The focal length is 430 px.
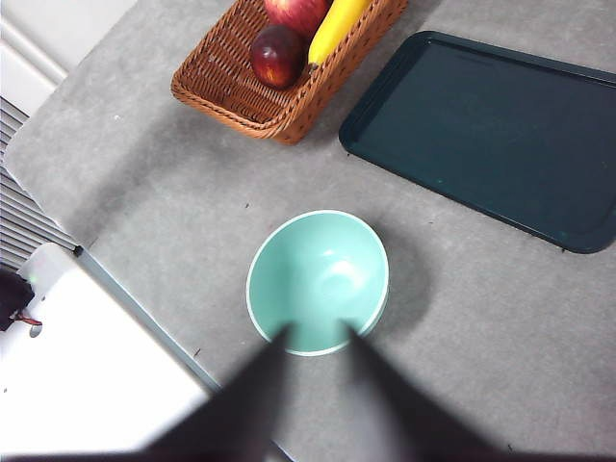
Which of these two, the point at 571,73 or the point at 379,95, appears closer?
the point at 571,73

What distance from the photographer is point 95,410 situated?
42.6 cm

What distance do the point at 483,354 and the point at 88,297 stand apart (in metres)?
0.420

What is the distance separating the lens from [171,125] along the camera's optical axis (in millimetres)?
578

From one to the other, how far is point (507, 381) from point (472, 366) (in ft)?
0.083

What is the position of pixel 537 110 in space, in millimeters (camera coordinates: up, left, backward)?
(107, -199, -391)

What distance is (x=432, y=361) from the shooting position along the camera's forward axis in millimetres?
336

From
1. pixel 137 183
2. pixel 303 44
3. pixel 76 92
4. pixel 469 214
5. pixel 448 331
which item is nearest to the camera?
pixel 448 331

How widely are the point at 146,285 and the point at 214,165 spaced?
158 millimetres

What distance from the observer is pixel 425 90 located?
1.465ft

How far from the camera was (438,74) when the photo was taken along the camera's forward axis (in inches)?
17.68

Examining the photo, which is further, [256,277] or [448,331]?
[256,277]

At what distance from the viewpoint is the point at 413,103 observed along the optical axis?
44.6cm

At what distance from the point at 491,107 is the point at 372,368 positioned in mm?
382

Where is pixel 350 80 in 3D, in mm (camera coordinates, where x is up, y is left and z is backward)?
(170, -40, -495)

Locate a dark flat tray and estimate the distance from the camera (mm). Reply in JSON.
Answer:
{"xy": [491, 130], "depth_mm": 400}

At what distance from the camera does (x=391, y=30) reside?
0.505 meters

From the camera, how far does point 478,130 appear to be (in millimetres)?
405
